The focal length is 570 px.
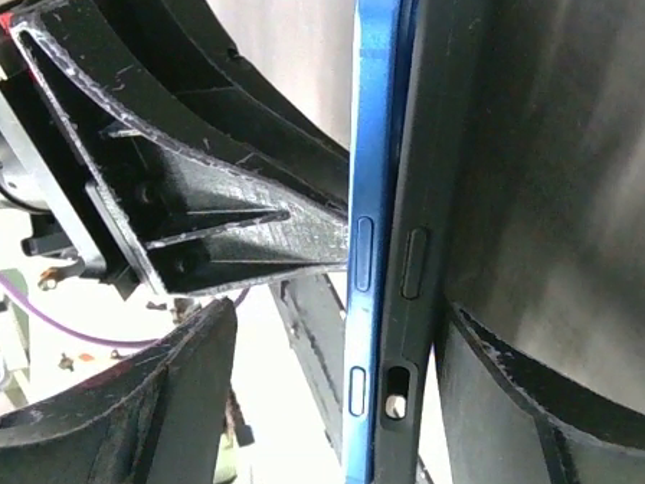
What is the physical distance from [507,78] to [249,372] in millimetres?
609

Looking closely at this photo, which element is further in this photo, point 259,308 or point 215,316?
point 259,308

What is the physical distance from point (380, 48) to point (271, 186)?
7.2 centimetres

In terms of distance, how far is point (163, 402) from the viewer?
0.292 ft

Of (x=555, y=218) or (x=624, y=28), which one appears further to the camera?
(x=555, y=218)

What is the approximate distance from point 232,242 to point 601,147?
12.0cm

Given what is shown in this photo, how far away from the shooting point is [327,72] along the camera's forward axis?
0.254m

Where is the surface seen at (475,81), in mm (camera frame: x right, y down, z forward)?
(29, -31, 105)

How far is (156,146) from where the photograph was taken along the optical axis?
0.178 meters

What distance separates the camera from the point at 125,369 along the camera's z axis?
0.318ft

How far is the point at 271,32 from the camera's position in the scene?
0.325 meters

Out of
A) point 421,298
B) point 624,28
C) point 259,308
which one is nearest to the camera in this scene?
point 624,28

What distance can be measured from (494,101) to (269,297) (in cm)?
35.5

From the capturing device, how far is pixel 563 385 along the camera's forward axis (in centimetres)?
8.9

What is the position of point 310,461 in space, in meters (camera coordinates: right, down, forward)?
(-0.010, 0.179, 0.461)

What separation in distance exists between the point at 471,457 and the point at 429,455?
0.468 feet

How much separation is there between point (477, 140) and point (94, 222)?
0.125 metres

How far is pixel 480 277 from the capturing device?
0.551 feet

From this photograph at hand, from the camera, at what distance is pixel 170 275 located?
0.194 meters

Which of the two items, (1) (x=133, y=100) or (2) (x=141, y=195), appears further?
(2) (x=141, y=195)

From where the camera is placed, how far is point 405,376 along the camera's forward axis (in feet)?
0.454

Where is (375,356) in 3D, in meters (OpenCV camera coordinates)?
(0.013, 0.027, 0.135)

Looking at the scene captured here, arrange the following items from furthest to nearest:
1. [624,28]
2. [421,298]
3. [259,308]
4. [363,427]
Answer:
[259,308] → [363,427] → [421,298] → [624,28]
